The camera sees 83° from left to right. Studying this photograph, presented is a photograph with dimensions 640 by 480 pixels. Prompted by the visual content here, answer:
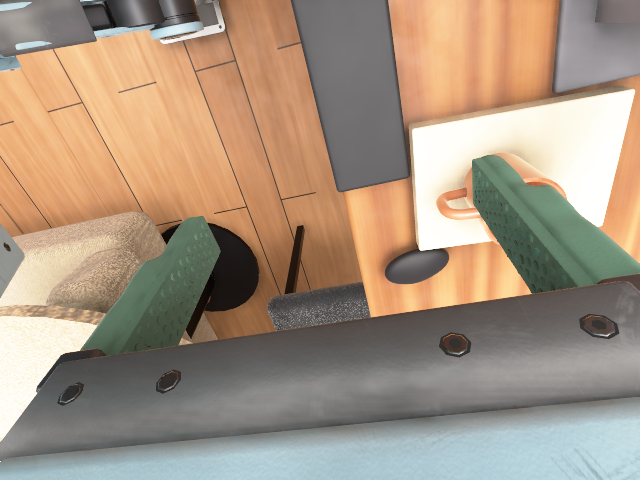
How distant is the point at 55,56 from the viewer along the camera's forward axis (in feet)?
3.540

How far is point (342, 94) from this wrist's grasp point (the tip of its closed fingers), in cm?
27.2

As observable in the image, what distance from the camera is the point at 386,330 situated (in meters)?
0.063

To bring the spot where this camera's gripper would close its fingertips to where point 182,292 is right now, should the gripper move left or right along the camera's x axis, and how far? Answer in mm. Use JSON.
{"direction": "left", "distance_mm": 55}

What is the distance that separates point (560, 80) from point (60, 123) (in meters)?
1.385

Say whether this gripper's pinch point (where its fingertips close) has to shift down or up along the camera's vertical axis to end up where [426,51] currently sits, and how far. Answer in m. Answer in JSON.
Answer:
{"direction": "up", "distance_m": 0.180}

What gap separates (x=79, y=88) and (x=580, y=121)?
1313 millimetres

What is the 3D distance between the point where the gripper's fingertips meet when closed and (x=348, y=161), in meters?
0.282

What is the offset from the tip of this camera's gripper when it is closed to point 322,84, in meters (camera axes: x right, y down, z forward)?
(-0.003, -0.150, 0.227)

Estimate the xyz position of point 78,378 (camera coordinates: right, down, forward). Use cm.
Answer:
(-4.8, 2.8, 7.2)

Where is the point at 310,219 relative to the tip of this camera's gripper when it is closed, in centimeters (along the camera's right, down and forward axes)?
(-4.1, -6.3, 118.6)

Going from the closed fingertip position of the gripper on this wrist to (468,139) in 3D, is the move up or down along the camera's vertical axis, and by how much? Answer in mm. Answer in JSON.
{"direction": "up", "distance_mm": 96}

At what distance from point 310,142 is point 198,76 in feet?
1.282

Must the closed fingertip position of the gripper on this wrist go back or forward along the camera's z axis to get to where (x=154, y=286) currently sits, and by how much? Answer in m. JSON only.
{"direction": "back", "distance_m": 0.034}

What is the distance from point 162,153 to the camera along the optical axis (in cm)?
122.6

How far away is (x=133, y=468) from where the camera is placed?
5.2 centimetres

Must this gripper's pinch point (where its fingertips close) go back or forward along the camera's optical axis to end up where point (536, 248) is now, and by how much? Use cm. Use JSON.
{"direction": "back", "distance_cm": 5.8}

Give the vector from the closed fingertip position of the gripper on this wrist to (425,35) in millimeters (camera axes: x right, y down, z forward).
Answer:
(100, -192, 210)

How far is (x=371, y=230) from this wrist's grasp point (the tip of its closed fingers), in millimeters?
337

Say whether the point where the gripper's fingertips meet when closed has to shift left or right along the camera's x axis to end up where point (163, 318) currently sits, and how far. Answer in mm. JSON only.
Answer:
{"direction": "left", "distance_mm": 56}
